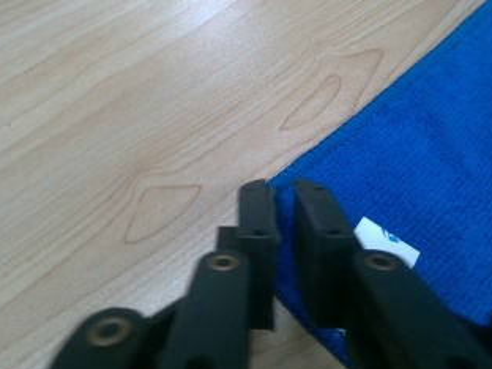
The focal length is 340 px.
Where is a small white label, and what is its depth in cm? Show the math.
Position in the image: (385, 240)
Edges: (356, 227), (415, 264)
Size in the image = √((415 − 356)² + (264 − 227)²) = 70 px
Physical size ≈ 1.8 cm
Distance = focal length × physical size ÷ size in the image = 340 × 1.8 ÷ 70 = 8.7 cm
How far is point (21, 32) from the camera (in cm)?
15.1
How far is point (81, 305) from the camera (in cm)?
10.3
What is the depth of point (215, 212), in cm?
11.6
